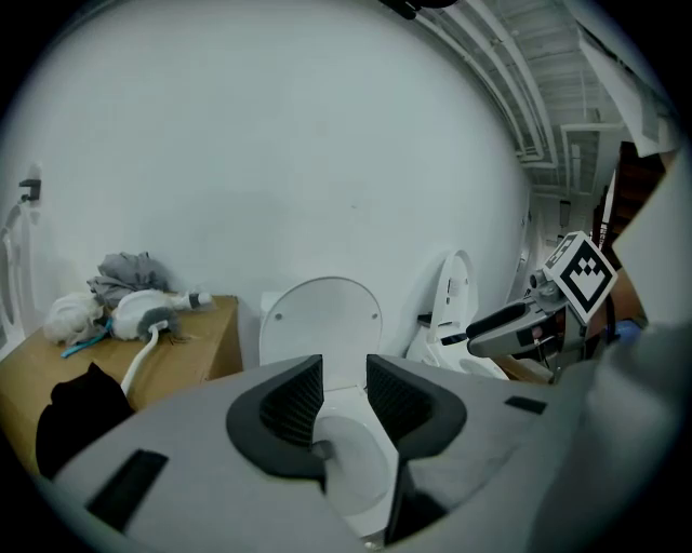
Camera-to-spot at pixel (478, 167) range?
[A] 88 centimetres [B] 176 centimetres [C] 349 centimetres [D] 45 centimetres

[A]

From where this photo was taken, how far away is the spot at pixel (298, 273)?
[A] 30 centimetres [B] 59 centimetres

[B]

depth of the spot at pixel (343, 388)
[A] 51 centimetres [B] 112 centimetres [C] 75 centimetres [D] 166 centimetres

[A]

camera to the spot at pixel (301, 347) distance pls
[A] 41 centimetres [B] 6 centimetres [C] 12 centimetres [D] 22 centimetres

[A]

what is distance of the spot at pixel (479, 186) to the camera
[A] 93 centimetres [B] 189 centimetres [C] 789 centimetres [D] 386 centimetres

[A]

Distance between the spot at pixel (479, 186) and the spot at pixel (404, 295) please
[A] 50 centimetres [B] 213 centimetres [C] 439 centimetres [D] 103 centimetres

[D]

